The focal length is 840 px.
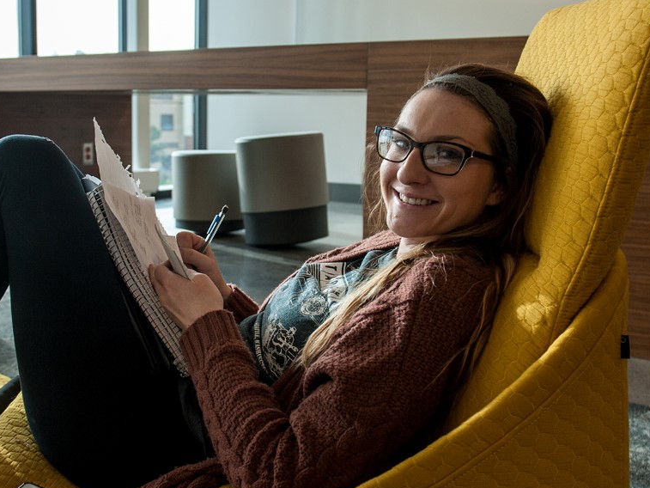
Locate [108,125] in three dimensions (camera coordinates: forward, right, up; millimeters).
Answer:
(4260, -1113, 607)

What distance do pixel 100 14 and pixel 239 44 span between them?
1403 millimetres

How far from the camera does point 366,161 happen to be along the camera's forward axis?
60.2 inches

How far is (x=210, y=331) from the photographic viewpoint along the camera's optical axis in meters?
0.96

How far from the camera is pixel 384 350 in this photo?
0.83 meters

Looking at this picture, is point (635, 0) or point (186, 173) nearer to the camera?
point (635, 0)

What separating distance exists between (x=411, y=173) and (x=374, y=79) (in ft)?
4.73

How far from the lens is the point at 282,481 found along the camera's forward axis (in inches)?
31.1

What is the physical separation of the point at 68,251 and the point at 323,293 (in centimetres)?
32

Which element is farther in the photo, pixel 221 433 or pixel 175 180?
pixel 175 180

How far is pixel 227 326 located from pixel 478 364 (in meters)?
0.28

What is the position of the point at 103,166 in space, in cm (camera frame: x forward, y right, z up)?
(99, -27, 9)

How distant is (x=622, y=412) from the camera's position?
2.85ft

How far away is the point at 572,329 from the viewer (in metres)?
0.80

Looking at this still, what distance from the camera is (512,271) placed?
0.92 metres

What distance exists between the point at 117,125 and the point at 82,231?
3.41 metres

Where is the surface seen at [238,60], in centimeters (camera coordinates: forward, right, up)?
(280, -29, 61)

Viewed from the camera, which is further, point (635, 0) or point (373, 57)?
point (373, 57)

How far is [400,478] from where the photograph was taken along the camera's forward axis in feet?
2.51

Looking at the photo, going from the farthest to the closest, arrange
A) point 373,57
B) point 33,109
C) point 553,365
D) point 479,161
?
point 33,109 → point 373,57 → point 479,161 → point 553,365

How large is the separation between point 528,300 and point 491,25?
17.0 ft

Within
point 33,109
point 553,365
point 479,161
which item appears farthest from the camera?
point 33,109

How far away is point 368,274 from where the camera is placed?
3.51 feet
